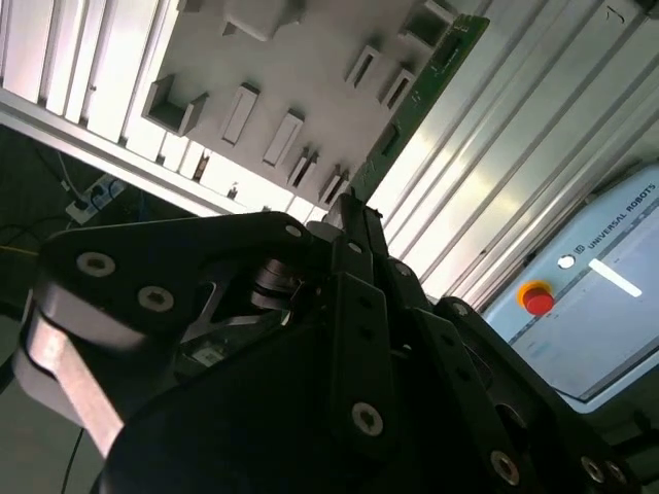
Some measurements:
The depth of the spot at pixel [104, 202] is 1350 millimeters.
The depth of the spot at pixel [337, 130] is 389 millimeters.
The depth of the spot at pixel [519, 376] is 103 millimeters.
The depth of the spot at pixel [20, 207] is 1394 millimeters.
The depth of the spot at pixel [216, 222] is 103 millimeters.
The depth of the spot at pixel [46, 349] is 75 millimeters.
